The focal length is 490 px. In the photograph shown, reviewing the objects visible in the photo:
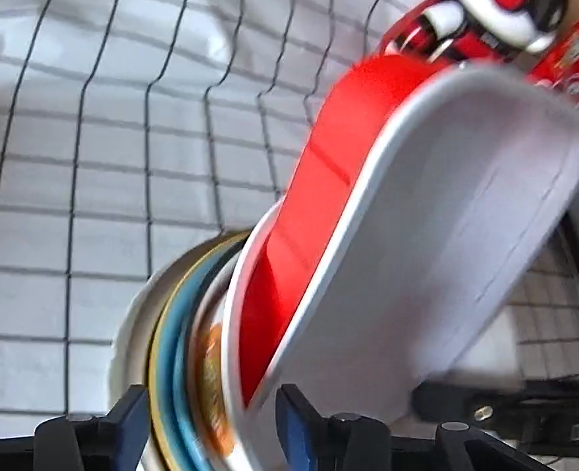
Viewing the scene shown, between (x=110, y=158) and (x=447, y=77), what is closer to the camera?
(x=447, y=77)

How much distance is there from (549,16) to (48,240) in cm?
37.3

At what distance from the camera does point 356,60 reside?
43.5 centimetres

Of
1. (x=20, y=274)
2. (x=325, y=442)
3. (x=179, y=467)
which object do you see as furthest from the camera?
(x=20, y=274)

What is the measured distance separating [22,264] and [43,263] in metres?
0.01

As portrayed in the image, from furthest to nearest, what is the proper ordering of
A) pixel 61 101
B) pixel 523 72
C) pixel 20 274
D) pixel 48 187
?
pixel 523 72 → pixel 61 101 → pixel 48 187 → pixel 20 274

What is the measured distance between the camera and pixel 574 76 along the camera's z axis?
1.225 ft

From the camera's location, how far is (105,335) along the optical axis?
249 mm

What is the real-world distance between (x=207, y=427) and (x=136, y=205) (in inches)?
7.01

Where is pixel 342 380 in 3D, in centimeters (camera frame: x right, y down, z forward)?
(2.2, 5.6, 18.7)

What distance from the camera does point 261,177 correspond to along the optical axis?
1.181 feet

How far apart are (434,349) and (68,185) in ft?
0.74

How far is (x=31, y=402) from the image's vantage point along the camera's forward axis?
212mm

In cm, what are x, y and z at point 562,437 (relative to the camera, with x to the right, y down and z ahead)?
(11.0, 7.4, 15.9)

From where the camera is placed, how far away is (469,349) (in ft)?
0.68

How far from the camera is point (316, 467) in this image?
95mm

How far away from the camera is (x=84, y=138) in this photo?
30.0 cm

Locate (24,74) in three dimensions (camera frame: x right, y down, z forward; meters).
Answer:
(-0.174, -0.113, 0.284)

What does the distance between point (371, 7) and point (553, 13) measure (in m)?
0.18

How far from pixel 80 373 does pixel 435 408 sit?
17.7 cm

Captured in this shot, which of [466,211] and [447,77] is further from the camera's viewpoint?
[466,211]

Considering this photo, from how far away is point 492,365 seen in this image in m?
0.21
